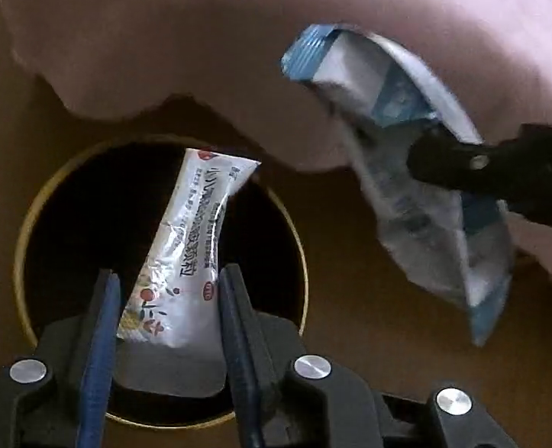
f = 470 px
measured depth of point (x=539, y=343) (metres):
0.965
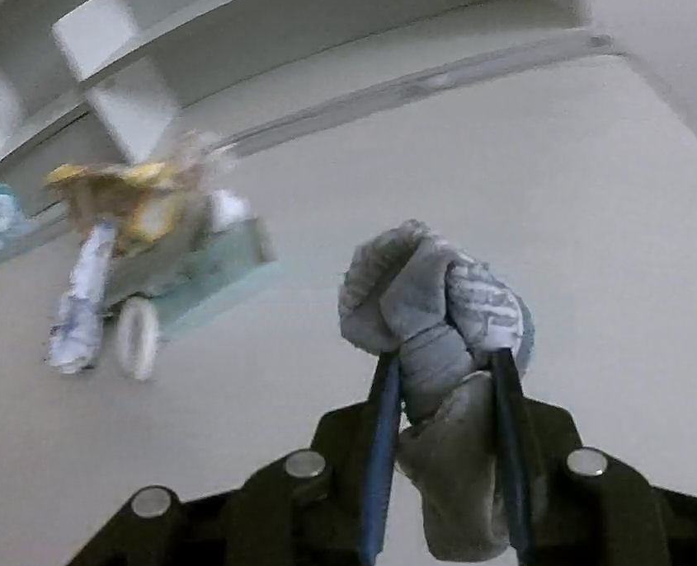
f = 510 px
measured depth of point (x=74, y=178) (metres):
0.344
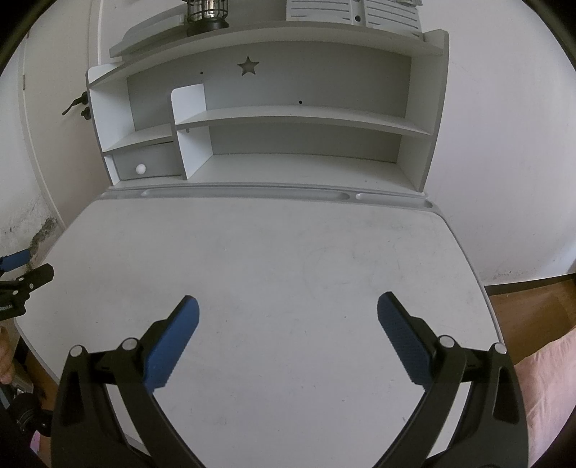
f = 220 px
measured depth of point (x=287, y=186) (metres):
0.387
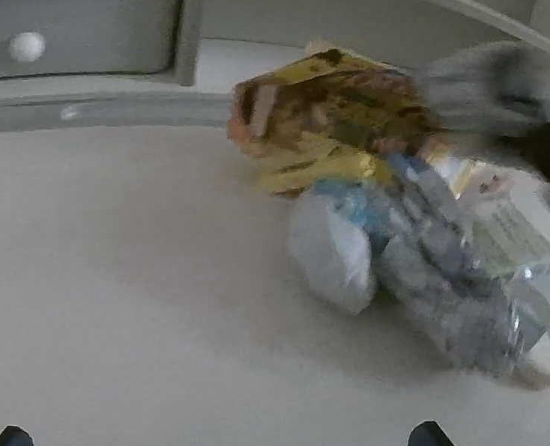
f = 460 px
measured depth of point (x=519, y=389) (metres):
0.196
